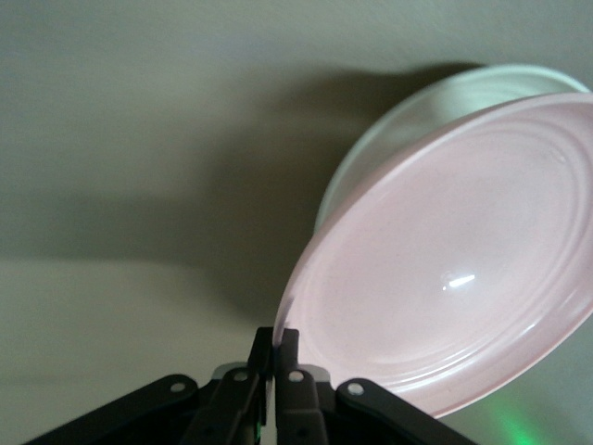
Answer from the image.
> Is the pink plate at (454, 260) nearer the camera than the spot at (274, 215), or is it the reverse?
The pink plate at (454, 260), I think.
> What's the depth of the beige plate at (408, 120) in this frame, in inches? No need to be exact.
The depth is 7 inches.
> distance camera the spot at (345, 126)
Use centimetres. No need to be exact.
The spot at (345, 126) sits about 20 centimetres away.
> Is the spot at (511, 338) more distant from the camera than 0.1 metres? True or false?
true
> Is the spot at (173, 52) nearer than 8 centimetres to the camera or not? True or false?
false
